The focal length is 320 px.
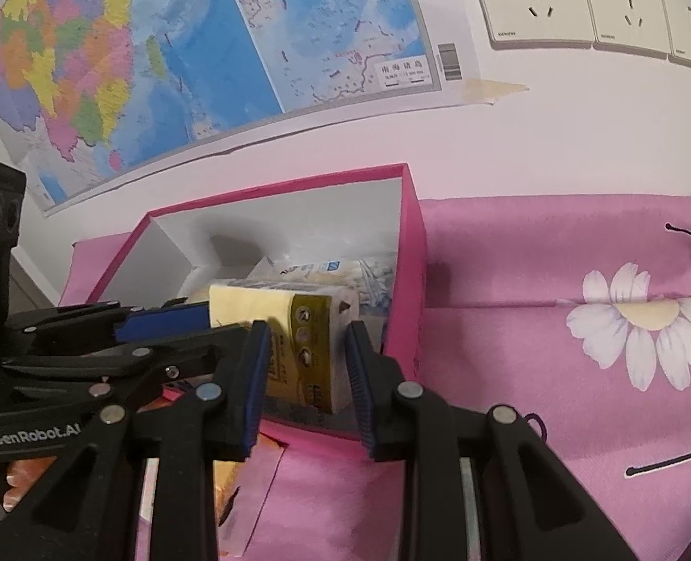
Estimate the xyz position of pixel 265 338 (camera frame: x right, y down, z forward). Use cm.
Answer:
(-2.8, 2.0, 10.8)

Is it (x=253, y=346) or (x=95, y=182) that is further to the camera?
(x=95, y=182)

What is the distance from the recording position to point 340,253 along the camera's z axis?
292 millimetres

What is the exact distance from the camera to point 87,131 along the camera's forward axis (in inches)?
11.92

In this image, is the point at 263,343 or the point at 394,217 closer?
the point at 263,343

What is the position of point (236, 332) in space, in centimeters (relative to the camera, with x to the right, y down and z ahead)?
(-4.4, 2.2, 12.5)

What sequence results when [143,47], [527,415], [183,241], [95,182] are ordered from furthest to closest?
[95,182] > [183,241] > [143,47] > [527,415]

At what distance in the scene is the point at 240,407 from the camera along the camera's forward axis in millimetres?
75

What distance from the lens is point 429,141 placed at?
23.3 cm

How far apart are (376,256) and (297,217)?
3.01 inches

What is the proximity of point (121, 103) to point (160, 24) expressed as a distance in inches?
4.88

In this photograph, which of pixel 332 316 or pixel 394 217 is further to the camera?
pixel 394 217

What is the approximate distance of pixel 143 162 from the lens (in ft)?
1.060

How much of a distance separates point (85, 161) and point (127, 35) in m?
0.255

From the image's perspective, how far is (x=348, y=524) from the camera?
155 mm

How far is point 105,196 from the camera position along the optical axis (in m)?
0.399

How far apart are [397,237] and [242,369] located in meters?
0.199

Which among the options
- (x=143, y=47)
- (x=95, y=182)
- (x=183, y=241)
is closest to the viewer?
(x=143, y=47)

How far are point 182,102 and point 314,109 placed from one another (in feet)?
0.459

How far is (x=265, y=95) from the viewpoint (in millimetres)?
233

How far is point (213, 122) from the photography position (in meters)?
0.262

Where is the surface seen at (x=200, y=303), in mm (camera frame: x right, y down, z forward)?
(-74, 13, 154)

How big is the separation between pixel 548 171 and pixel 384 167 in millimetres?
142
